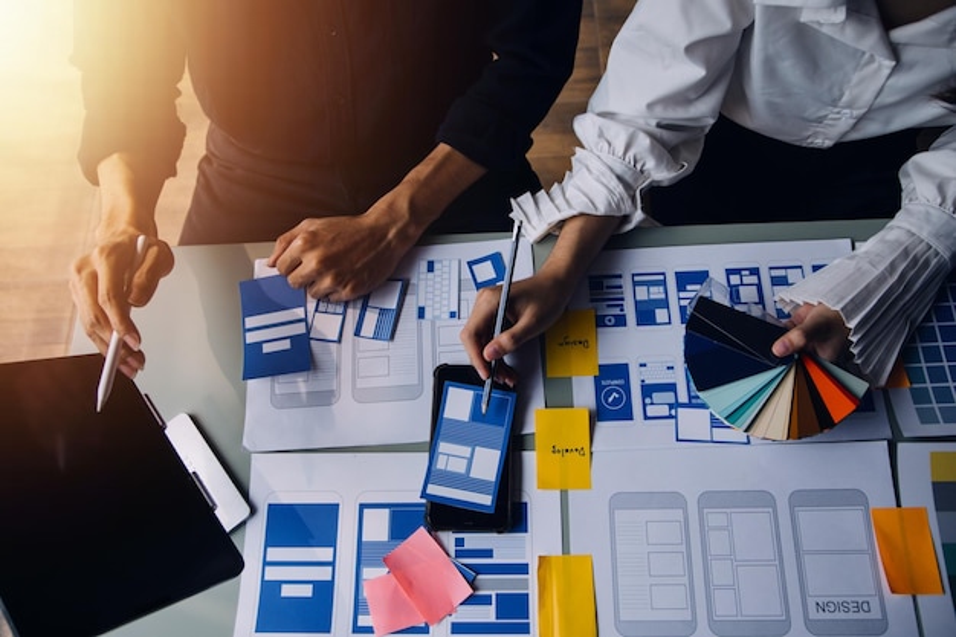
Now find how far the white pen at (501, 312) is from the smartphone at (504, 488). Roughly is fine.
6 inches

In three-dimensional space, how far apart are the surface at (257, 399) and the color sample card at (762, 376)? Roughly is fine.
18 inches

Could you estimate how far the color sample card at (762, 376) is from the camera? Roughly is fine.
32 inches

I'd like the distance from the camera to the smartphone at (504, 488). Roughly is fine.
32 inches

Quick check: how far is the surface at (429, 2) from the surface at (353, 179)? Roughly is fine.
8 inches

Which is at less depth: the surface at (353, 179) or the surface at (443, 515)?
The surface at (443, 515)

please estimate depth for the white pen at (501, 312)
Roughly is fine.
33 inches

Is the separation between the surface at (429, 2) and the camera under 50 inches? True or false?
True

